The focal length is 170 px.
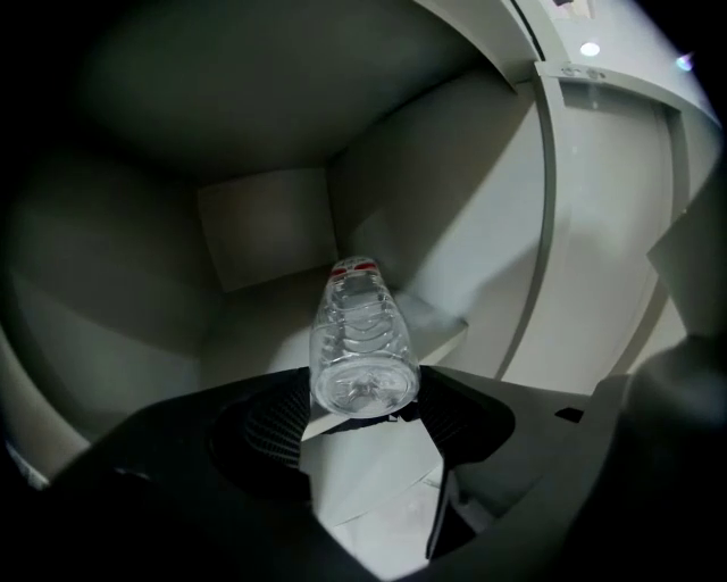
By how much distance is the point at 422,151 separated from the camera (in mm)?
141

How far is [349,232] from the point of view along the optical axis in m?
0.33

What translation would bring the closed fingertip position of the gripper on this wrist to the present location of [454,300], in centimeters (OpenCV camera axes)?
(8.7, -4.0, 5.6)

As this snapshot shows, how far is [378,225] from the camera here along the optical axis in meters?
0.24

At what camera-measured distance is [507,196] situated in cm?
9.4

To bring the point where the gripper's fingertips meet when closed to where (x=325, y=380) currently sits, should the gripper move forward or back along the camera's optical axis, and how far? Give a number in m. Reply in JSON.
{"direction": "back", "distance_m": 0.030}

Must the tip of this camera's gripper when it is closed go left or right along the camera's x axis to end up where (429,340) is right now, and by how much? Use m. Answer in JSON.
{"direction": "right", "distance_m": 0.054}

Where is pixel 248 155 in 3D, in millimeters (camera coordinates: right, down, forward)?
(-163, -188, 179)

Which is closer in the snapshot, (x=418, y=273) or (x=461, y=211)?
(x=461, y=211)

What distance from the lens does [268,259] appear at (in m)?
0.36

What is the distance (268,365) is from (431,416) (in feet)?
0.49

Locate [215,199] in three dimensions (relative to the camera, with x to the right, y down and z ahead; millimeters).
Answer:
(-305, -182, 263)

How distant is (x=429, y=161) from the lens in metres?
0.14

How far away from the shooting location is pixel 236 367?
145 mm

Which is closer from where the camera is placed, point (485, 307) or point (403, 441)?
point (485, 307)

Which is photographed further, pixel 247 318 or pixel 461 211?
pixel 247 318

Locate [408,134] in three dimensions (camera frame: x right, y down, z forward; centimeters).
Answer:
(4.8, -16.4, 14.4)

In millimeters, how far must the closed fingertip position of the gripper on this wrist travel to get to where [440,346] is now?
69

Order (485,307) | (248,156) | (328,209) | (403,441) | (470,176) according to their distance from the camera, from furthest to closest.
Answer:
(328,209), (403,441), (248,156), (485,307), (470,176)

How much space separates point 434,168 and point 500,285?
0.12m

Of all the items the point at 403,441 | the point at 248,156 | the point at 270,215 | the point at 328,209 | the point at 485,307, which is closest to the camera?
the point at 485,307

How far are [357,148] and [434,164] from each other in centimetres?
15.3

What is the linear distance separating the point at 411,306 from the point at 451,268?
0.226ft

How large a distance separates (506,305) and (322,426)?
0.17 m

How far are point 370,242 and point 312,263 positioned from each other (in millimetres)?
187

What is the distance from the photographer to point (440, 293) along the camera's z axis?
0.595 ft

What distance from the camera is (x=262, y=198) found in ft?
1.00
